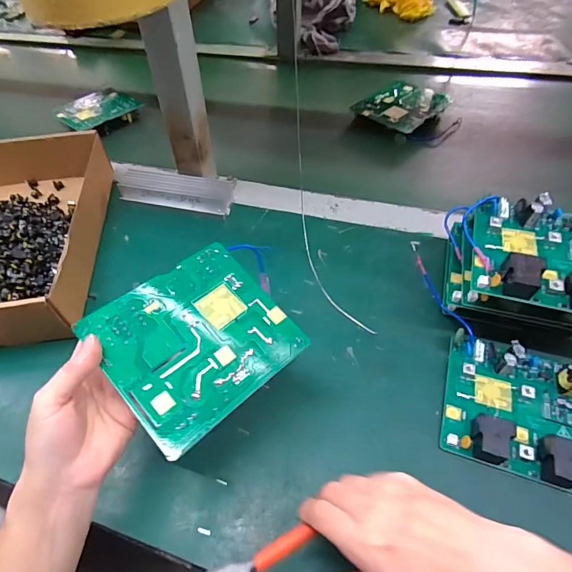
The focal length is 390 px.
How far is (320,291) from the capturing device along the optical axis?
0.44 meters

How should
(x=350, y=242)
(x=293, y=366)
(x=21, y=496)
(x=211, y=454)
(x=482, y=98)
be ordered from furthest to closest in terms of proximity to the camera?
(x=482, y=98) → (x=350, y=242) → (x=293, y=366) → (x=211, y=454) → (x=21, y=496)

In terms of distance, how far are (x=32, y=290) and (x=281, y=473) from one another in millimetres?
336

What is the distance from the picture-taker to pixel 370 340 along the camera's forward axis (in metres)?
0.40

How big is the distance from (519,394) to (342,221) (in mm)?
267

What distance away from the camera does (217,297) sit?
11.71 inches

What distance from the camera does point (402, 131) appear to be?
0.60 meters

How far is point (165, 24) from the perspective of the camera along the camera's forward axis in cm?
38.0

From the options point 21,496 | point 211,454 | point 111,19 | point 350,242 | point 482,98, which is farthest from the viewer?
point 482,98

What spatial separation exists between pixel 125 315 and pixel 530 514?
337 mm

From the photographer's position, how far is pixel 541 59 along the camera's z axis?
0.74 meters

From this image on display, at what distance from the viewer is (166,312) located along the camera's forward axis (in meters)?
0.28

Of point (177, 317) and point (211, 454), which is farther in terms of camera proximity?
point (211, 454)

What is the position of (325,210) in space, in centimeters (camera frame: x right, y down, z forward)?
(5.0, -9.8, 51.8)

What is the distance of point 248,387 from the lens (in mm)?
269

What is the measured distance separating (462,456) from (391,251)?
0.23 meters

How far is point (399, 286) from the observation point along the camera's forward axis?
1.445 ft

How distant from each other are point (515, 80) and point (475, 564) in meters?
0.76

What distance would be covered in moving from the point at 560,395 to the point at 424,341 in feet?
0.38

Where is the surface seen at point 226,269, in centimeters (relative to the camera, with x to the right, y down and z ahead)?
(-4.9, -1.3, 31.4)

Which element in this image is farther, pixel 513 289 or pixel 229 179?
pixel 229 179

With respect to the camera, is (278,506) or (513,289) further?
(513,289)

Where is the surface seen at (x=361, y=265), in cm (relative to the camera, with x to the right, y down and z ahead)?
(8.6, -2.3, 46.0)
